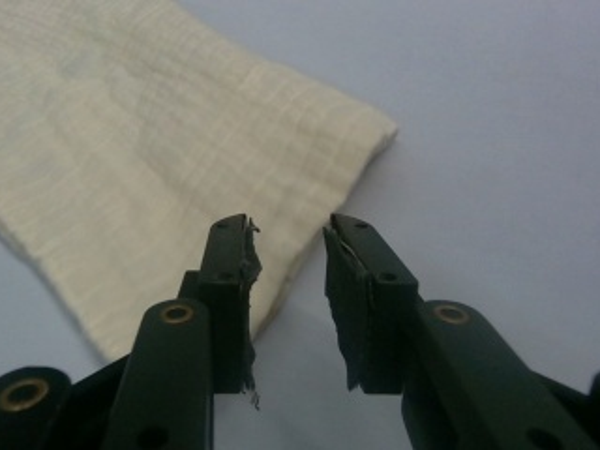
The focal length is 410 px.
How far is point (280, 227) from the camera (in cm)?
14.8
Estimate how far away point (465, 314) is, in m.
0.069
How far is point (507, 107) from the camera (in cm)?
17.6
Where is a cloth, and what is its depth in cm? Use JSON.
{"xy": [102, 160], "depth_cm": 18.3}
